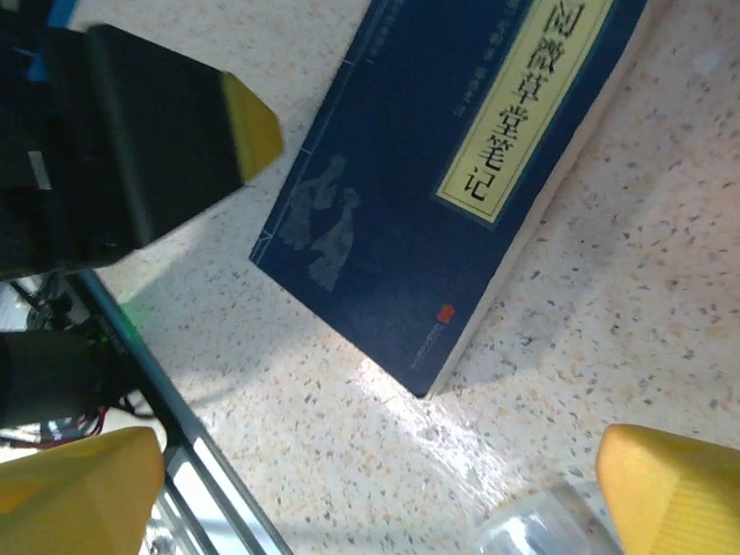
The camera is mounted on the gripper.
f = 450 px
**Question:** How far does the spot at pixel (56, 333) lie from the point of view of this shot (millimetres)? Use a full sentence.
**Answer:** Along the camera's viewing axis, the spot at pixel (56, 333) is 298 mm out.

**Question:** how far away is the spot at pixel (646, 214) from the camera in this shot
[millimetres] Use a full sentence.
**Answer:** The range from the camera to the spot at pixel (646, 214) is 164 mm.

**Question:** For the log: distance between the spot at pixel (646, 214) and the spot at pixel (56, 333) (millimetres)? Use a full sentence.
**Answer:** distance from the spot at pixel (646, 214) to the spot at pixel (56, 333) is roughly 344 mm

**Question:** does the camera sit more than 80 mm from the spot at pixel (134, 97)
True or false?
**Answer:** True

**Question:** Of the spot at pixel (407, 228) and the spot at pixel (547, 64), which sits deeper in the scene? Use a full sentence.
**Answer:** Seen from the camera, of the spot at pixel (407, 228) and the spot at pixel (547, 64) the further one is the spot at pixel (407, 228).

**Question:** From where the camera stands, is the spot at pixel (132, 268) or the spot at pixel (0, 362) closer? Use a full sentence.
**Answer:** Checking the spot at pixel (132, 268) against the spot at pixel (0, 362), the one with less depth is the spot at pixel (0, 362).

